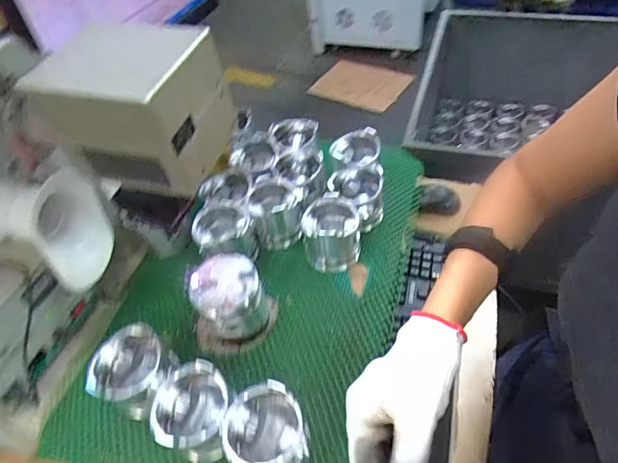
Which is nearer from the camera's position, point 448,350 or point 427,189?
point 448,350

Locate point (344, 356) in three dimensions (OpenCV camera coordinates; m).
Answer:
(0.051, 0.178, 0.612)

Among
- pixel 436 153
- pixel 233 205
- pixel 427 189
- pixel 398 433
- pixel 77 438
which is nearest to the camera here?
pixel 398 433

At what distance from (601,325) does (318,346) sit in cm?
42.3

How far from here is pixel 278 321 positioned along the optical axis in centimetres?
66.1

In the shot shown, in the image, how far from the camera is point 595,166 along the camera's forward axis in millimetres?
366

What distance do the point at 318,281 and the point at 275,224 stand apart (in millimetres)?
120

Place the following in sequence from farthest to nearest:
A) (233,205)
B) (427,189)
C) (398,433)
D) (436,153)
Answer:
(436,153)
(427,189)
(233,205)
(398,433)

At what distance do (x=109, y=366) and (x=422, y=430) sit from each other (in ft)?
1.471

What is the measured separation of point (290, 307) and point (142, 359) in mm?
224

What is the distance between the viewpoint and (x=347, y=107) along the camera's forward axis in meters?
2.738

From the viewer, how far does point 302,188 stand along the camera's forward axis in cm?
78.3

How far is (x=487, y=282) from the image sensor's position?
0.374 m

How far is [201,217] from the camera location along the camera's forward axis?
2.309 ft

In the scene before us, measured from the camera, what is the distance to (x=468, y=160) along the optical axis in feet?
3.528

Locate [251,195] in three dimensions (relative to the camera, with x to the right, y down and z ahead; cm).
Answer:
(-9.8, -6.2, 74.7)

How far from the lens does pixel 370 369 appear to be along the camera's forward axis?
1.185ft

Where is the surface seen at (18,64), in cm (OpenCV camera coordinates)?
(-24.2, -14.0, 37.5)

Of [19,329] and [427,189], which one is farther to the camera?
[427,189]

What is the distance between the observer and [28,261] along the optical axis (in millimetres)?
657

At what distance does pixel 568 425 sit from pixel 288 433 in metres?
0.288

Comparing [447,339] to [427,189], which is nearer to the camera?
[447,339]

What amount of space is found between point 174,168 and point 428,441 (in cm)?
27.8
